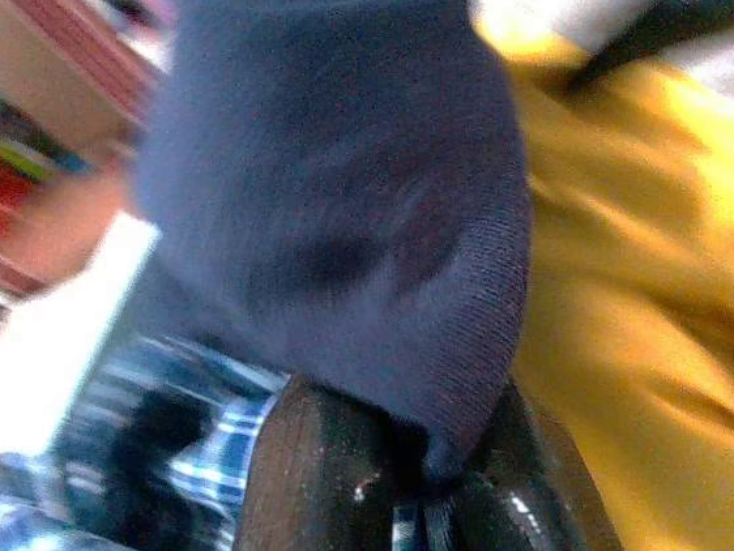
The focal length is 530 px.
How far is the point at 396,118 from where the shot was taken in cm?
7.2

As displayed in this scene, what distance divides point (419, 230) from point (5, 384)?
99.3 centimetres

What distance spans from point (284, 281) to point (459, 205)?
0.03 metres

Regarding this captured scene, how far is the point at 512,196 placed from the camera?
2.75 inches

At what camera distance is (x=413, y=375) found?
2.45 inches

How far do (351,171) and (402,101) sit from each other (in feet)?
0.04

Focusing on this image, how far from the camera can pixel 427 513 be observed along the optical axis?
6.7cm

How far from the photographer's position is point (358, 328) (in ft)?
0.22

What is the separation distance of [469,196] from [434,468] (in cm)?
3.4

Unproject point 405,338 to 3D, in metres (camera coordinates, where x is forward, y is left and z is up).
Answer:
(0.063, -0.005, -0.008)

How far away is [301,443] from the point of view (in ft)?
0.20

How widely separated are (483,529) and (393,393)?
18 millimetres

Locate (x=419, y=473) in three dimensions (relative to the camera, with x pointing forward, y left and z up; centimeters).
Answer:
(6.6, -0.7, -2.5)

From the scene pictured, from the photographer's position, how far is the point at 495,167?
7.1 cm

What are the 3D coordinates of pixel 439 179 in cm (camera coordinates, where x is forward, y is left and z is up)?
(7.0, -1.0, 1.3)

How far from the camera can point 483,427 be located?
63 mm

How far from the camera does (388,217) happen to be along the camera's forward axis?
0.07 metres

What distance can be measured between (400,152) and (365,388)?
0.102ft
